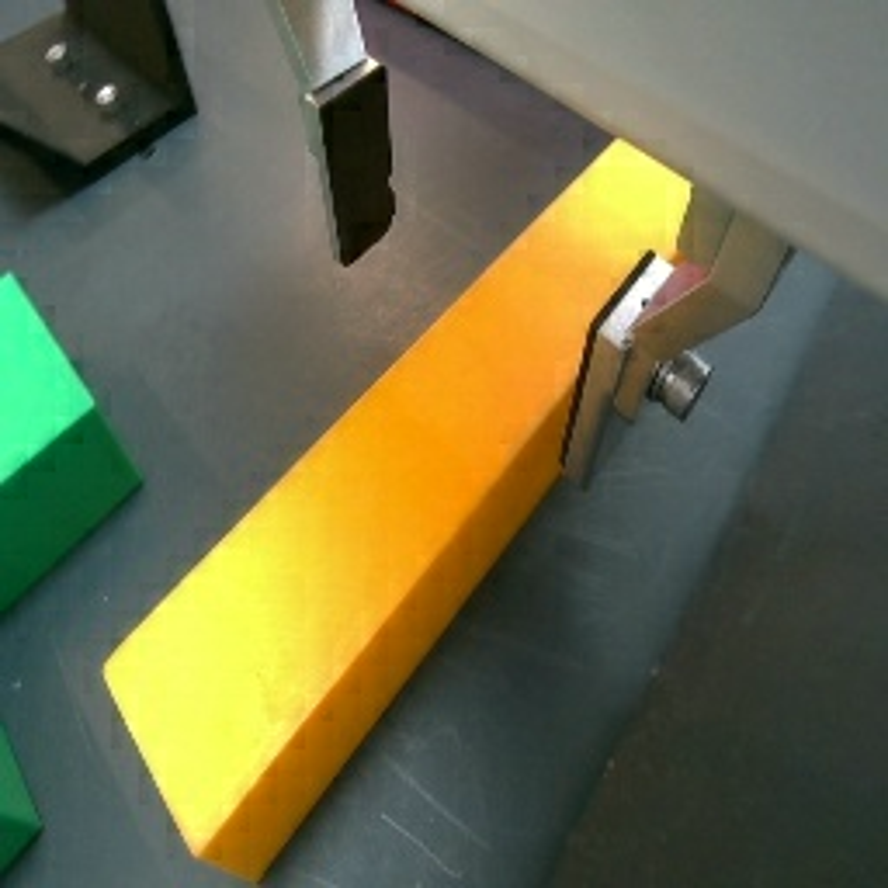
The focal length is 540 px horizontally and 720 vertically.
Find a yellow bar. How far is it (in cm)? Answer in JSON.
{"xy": [265, 667], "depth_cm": 10.8}
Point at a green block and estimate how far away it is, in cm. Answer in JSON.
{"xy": [64, 470], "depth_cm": 14.9}
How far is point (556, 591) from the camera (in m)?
0.151
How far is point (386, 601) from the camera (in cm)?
11.3
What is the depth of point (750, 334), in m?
0.192
